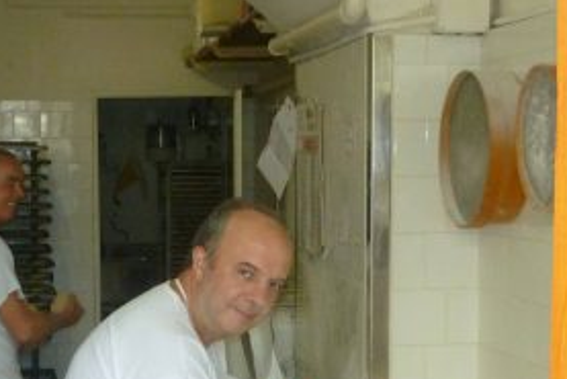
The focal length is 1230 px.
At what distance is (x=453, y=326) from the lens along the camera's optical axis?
10.5 feet

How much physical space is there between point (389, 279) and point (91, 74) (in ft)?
13.2

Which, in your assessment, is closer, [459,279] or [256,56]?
[459,279]

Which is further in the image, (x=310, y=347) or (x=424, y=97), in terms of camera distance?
(x=310, y=347)

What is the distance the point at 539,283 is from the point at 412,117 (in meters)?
0.58

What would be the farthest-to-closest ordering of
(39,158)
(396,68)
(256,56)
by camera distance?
(39,158), (256,56), (396,68)

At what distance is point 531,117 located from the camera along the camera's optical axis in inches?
99.4

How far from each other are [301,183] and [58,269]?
3242 millimetres

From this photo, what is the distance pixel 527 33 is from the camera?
111 inches

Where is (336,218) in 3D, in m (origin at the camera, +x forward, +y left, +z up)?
(3.48, -0.15, -0.08)

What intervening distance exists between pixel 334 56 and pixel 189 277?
134 cm

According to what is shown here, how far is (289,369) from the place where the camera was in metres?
4.15

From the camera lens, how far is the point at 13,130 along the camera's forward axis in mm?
6746

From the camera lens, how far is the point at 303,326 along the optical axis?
400cm

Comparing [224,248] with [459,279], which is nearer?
[224,248]

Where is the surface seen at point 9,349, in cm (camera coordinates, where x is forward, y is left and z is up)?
(415, 94, -54)

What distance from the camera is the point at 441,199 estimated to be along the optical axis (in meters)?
3.17

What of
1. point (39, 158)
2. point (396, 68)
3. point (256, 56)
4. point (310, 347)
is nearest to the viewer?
point (396, 68)

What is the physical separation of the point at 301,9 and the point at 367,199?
2.55 ft

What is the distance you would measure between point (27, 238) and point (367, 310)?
3.74 meters

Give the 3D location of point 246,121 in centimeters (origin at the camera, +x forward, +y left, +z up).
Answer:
(577, 17, 31)

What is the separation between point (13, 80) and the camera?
677cm

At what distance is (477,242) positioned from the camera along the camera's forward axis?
3.18 meters
